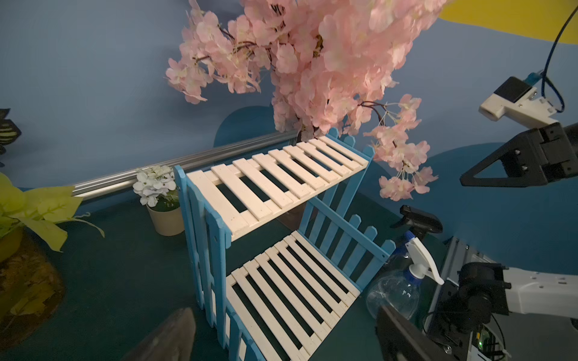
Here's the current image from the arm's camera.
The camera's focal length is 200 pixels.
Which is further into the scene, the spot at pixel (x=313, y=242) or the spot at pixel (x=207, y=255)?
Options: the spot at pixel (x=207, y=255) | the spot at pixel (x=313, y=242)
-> the spot at pixel (x=313, y=242)
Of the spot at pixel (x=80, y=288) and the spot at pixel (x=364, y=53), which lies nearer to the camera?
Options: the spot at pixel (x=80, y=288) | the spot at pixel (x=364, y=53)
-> the spot at pixel (x=364, y=53)
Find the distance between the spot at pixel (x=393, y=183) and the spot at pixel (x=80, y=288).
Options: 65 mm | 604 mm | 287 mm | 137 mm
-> 604 mm
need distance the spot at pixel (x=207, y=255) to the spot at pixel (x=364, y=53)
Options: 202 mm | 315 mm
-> 315 mm
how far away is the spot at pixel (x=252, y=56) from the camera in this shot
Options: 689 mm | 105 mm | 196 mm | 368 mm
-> 368 mm
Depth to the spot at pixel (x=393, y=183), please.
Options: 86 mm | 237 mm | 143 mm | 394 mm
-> 394 mm
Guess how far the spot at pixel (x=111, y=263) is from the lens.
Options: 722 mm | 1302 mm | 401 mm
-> 401 mm
